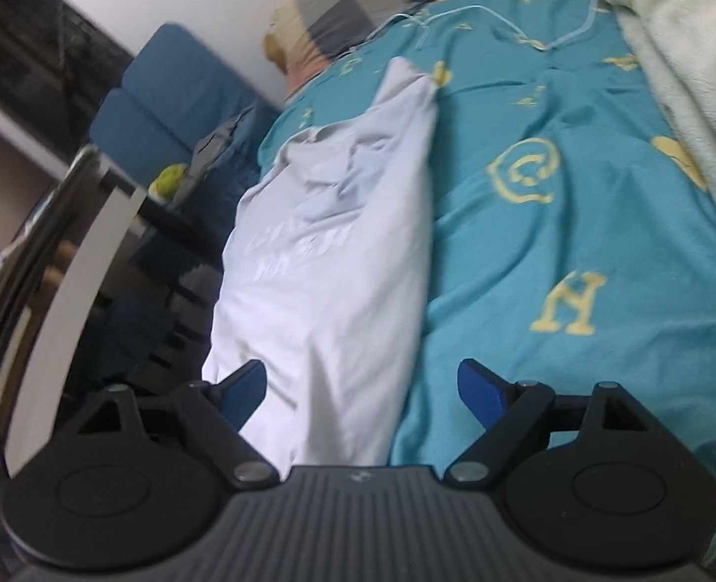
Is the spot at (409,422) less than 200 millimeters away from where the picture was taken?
No.
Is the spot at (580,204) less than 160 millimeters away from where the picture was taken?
No.
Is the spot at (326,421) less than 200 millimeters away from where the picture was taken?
No.
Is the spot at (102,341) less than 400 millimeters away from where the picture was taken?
No.
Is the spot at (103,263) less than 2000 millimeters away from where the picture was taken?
Yes.
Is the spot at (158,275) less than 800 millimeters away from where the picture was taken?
No.
